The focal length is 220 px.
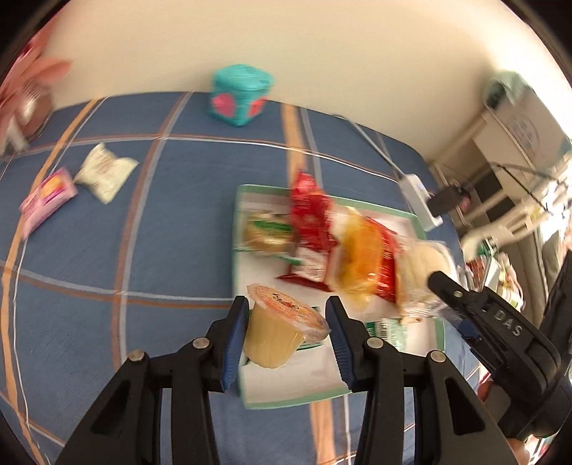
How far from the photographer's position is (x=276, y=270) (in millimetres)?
243

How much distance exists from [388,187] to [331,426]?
0.41 metres

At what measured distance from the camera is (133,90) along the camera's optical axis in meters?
0.28

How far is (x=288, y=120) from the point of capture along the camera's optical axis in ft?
1.20

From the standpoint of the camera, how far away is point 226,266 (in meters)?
0.23

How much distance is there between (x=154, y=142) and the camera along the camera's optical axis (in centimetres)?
25.7

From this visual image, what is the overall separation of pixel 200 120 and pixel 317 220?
0.27 metres

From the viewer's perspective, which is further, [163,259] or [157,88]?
[157,88]

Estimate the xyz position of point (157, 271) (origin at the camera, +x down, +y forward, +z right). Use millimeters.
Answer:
(27, 202, -135)

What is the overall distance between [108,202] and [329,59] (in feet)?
1.44

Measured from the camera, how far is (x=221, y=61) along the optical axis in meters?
0.29

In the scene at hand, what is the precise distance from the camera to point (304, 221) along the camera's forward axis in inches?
8.64

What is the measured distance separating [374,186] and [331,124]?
0.17 m

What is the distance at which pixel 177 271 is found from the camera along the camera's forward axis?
8.27 inches

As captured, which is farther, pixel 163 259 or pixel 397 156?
pixel 397 156

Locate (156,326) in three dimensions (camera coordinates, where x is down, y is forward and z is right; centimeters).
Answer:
(8.1, 18.2, -12.8)

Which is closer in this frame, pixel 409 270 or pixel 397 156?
pixel 409 270
